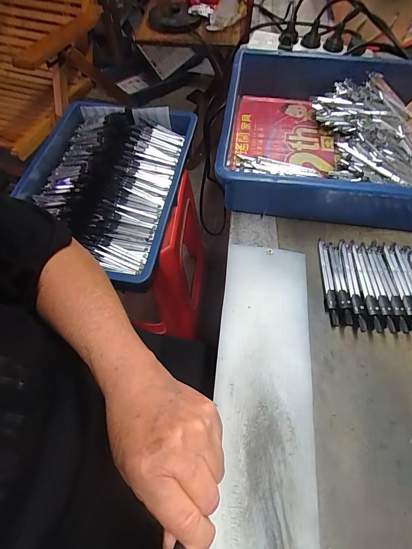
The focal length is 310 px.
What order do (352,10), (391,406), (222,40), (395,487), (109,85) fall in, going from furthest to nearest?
(109,85) → (222,40) → (352,10) → (391,406) → (395,487)

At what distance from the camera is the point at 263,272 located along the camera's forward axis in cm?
36.1

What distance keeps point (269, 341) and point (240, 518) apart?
0.495ft

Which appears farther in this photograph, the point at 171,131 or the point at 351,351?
the point at 171,131

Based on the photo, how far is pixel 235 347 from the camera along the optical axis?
31.9 centimetres

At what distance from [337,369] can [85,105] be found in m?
0.701

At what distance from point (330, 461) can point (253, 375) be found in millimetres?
98

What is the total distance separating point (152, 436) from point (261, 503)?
0.443 ft

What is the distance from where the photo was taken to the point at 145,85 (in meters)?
1.491

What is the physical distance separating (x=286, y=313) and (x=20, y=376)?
0.249 meters

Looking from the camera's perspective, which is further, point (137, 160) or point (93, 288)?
point (137, 160)

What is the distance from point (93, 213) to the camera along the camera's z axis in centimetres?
56.5

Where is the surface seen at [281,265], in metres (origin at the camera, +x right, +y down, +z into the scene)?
(0.088, -0.011, 0.364)

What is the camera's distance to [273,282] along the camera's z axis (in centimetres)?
35.3

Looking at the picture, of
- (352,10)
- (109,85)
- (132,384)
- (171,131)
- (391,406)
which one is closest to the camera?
(132,384)

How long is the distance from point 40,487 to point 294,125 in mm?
540

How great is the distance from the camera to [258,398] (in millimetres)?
295

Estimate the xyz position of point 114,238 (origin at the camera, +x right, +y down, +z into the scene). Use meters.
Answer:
(-0.160, -0.062, 0.542)

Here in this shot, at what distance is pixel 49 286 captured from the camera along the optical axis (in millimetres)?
281

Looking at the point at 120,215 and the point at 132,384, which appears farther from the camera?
the point at 120,215

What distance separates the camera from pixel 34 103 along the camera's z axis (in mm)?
1004

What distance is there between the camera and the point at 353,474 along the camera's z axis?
275 millimetres

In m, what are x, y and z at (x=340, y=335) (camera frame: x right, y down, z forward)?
(0.145, 0.066, 0.337)
